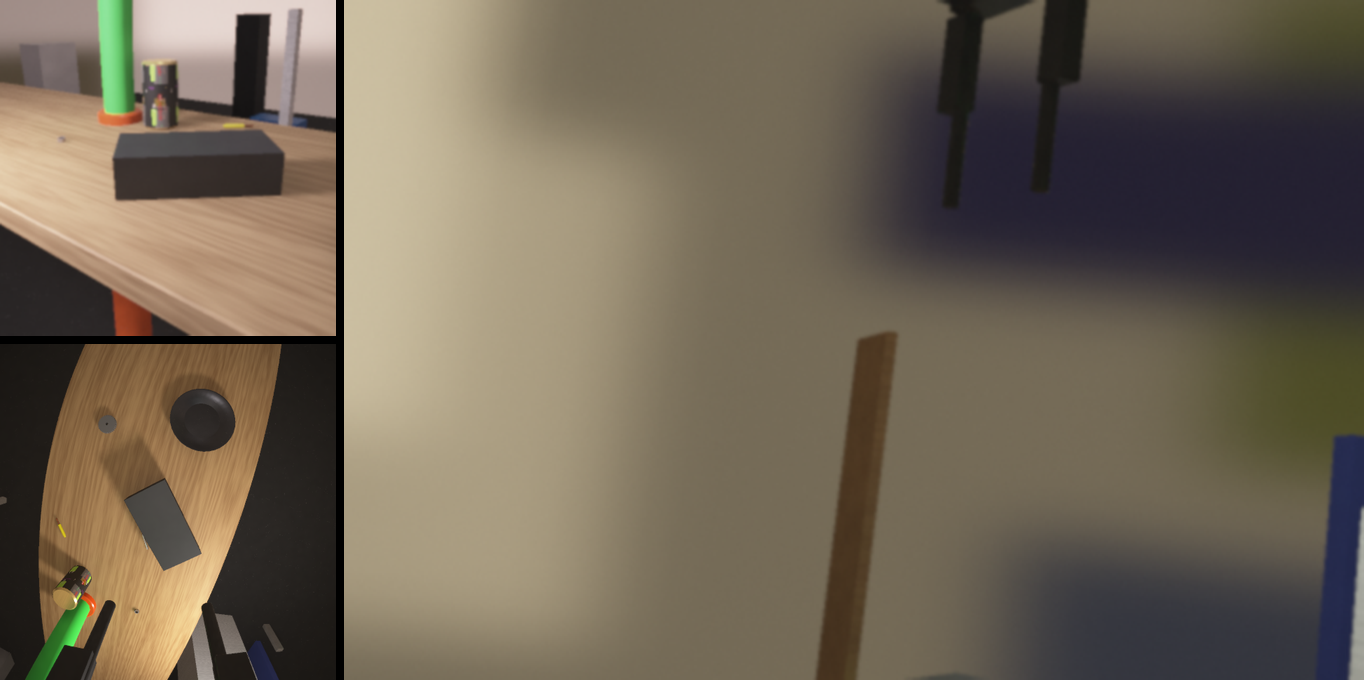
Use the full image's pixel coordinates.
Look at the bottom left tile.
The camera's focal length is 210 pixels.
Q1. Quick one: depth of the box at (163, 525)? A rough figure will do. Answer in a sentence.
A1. The estimated depth of the box at (163, 525) from the camera is 44 cm.

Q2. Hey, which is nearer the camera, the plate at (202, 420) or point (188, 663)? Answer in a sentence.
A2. Of the two, the plate at (202, 420) and point (188, 663), the one nearest the camera is the plate at (202, 420).

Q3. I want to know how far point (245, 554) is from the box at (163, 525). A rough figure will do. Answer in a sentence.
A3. The direct distance between point (245, 554) and the box at (163, 525) works out to 128 cm.

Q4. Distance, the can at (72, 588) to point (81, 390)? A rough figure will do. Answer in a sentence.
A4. The Euclidean distance from the can at (72, 588) to point (81, 390) measures 47 cm.

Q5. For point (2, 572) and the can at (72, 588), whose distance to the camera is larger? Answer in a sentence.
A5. Seen from the camera, of point (2, 572) and the can at (72, 588) the further one is point (2, 572).

